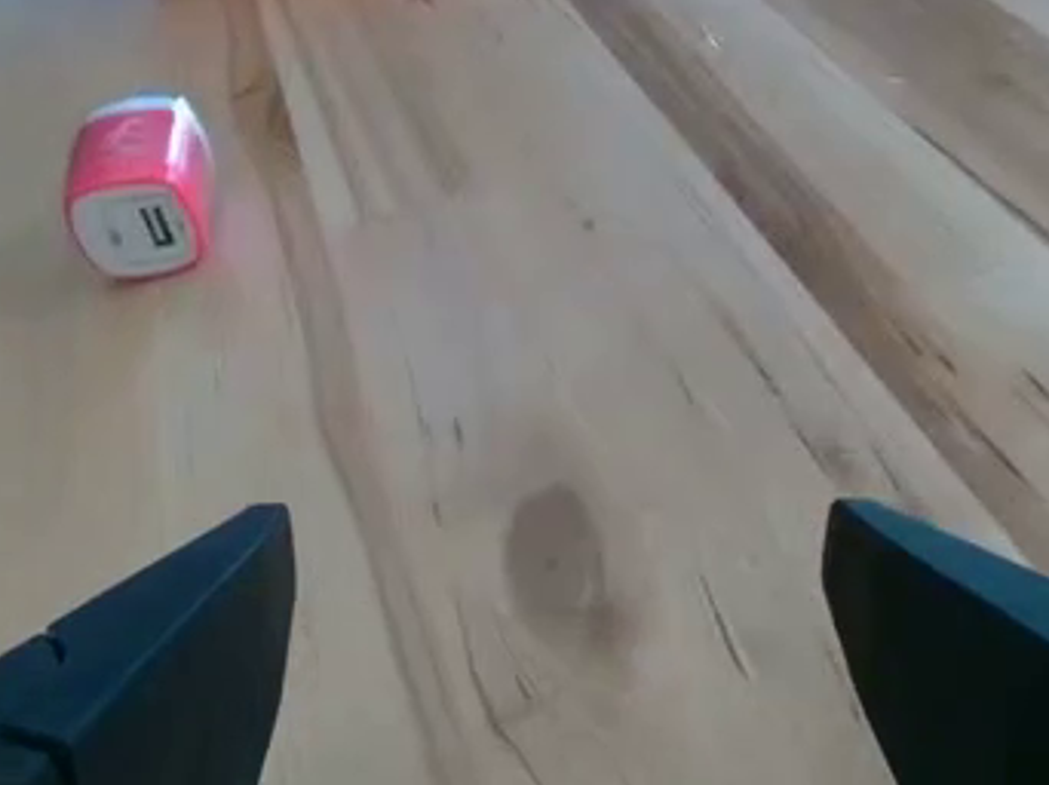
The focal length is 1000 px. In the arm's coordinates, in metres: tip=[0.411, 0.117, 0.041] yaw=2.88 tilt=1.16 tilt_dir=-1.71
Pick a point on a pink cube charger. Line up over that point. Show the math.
Pink cube charger: pixel (142, 164)
Where the gripper would land: (657, 731)
Gap right in the picture ≈ -0.096 m
Gap up in the picture ≈ 0.129 m
Picture right, in the arm's axes = (cos(yaw), sin(yaw)) = (cos(2.88), sin(2.88)) = (-0.966, 0.259)
Picture up, in the arm's axes = (-sin(yaw), cos(yaw)) = (-0.259, -0.966)
Move = gap right · picture right + gap up · picture up = -0.096 · (-0.966, 0.259) + 0.129 · (-0.259, -0.966) = (0.059, -0.149) m
Goal = tip + move = (0.411, 0.117) + (0.059, -0.149) = (0.470, -0.032) m
Length of the move = √(0.059² + (-0.149)²) = 0.160 m
Lined up already (within 0.02 m)? 0.160 ≥ 0.02, so no
